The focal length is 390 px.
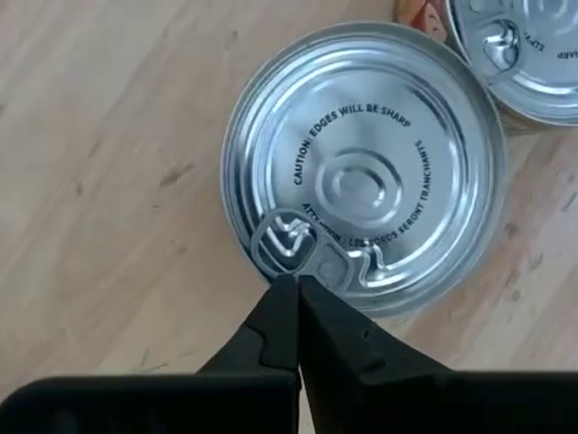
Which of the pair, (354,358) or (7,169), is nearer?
(354,358)

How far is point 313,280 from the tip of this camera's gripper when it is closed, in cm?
1.0

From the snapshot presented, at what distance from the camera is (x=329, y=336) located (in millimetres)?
71

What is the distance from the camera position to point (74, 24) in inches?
4.90

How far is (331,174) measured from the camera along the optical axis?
115 millimetres

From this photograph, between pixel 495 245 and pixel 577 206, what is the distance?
4.0 centimetres

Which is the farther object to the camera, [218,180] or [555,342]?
[555,342]

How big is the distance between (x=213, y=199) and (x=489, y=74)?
9.5 centimetres

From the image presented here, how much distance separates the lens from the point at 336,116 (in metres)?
0.11

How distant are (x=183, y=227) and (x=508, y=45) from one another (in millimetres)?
117

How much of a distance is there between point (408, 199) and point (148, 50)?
9.9cm

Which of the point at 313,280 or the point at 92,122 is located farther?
the point at 92,122

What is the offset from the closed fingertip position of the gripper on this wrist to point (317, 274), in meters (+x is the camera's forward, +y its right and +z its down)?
(0.002, 0.006, -0.004)

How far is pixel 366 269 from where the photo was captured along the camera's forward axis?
116mm

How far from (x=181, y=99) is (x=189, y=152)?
1.8cm

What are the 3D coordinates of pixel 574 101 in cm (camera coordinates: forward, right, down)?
(12.6, 8.8, -3.5)

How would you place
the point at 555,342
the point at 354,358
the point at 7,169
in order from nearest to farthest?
the point at 354,358 < the point at 7,169 < the point at 555,342

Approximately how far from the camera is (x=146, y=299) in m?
0.14

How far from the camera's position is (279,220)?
11.1cm

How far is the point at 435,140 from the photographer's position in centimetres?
11.6

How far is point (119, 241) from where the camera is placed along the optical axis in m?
0.13

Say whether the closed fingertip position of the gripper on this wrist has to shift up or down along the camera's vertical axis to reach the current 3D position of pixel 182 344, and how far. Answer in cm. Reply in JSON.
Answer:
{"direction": "down", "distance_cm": 2.6}

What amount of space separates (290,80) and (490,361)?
14.1cm

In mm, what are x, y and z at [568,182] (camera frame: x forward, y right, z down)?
(169, 115, -14)

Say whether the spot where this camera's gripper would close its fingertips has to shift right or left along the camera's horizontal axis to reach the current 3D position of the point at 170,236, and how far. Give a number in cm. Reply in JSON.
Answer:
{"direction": "left", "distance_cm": 4.4}

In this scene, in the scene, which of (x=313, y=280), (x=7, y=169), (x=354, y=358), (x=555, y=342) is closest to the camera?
(x=354, y=358)

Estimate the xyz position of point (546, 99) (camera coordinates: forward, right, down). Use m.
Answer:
(0.124, 0.078, -0.036)
